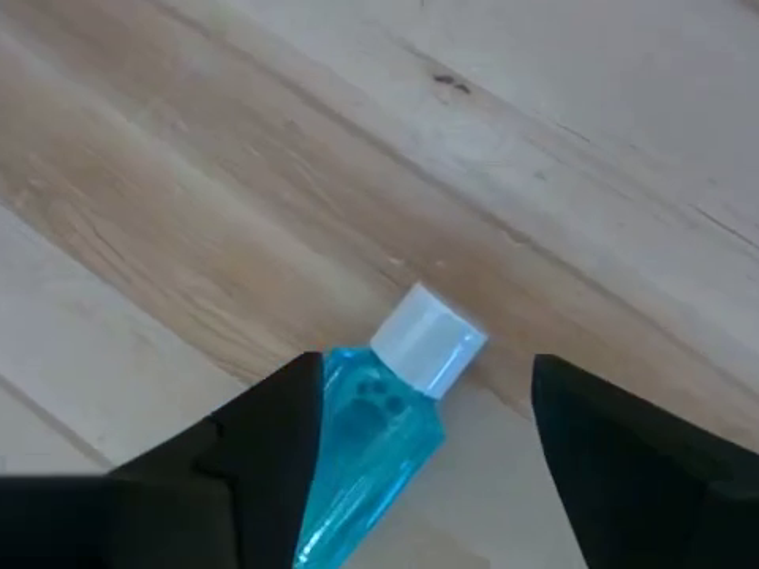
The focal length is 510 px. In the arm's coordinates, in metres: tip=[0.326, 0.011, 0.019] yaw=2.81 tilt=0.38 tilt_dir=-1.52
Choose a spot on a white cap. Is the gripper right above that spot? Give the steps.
White cap: at (427, 342)
Spot straight below the gripper: (429, 365)
Gap right in the image ≈ -0.001 m
Gap up in the image ≈ 0.005 m
Image right, in the arm's axes = (cos(yaw), sin(yaw)) = (cos(2.81), sin(2.81)) = (-0.946, 0.326)
Image up, in the arm's axes = (-sin(yaw), cos(yaw)) = (-0.326, -0.946)
Move = gap right × image right + gap up × image up = -0.001 × (-0.946, 0.326) + 0.005 × (-0.326, -0.946) = (-0.001, -0.005) m
New position = tip + move = (0.326, 0.011) + (-0.001, -0.005) = (0.325, 0.006) m
Distance to move = √((-0.001)² + (-0.005)²) = 0.005 m
Lined up (within 0.02 m)? 0.005 < 0.02, so yes
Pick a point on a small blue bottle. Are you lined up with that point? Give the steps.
Small blue bottle: at (388, 380)
Spot straight below the gripper: (429, 365)
Gap right in the image ≈ -0.010 m
Gap up in the image ≈ -0.005 m
Image right, in the arm's axes = (cos(yaw), sin(yaw)) = (cos(2.81), sin(2.81)) = (-0.946, 0.326)
Image up, in the arm's axes = (-sin(yaw), cos(yaw)) = (-0.326, -0.946)
Move = gap right × image right + gap up × image up = -0.010 × (-0.946, 0.326) + (-0.005) × (-0.326, -0.946) = (0.011, 0.001) m
New position = tip + move = (0.326, 0.011) + (0.011, 0.001) = (0.337, 0.012) m
Distance to move = √(0.011² + 0.001²) = 0.011 m
Lined up (within 0.02 m)? 0.011 < 0.02, so yes
